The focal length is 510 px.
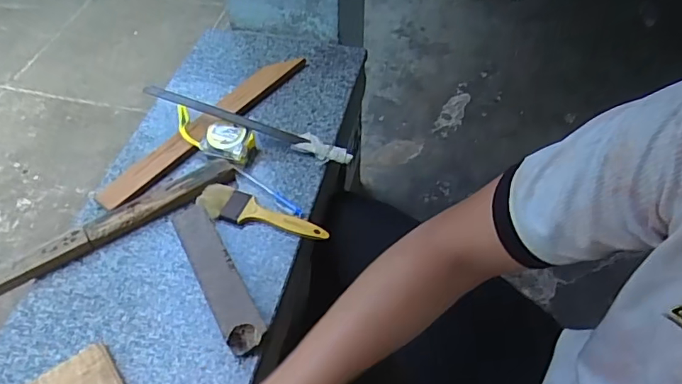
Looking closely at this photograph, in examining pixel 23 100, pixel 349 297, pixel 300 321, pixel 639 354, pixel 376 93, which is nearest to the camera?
pixel 639 354

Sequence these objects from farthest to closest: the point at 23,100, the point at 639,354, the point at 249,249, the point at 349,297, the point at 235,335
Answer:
the point at 23,100 > the point at 249,249 > the point at 235,335 > the point at 349,297 > the point at 639,354

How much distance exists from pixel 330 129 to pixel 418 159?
0.81 meters

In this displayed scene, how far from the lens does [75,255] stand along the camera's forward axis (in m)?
0.63

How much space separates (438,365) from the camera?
2.354 ft

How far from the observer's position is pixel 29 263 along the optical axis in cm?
61.3

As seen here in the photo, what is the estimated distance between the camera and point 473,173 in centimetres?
150.2

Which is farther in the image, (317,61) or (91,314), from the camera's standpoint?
(317,61)

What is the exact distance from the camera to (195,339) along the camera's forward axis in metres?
0.57

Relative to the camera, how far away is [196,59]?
887 millimetres

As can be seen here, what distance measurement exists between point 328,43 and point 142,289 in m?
0.52

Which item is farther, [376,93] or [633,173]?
[376,93]

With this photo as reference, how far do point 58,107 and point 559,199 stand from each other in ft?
7.33

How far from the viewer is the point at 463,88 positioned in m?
1.72

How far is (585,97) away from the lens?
1708 mm

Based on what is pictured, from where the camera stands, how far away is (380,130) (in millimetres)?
1652

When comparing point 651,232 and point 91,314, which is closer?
point 651,232

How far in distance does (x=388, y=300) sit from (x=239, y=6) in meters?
0.67

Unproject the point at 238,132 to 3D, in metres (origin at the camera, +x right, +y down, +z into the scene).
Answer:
(-0.144, -0.083, 0.719)

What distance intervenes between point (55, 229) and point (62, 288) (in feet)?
4.05

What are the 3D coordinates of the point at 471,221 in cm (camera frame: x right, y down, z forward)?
(11.7, 2.6, 45.7)

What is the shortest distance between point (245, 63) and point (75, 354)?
1.717ft

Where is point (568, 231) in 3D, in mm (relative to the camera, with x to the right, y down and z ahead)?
(163, 28, 367)
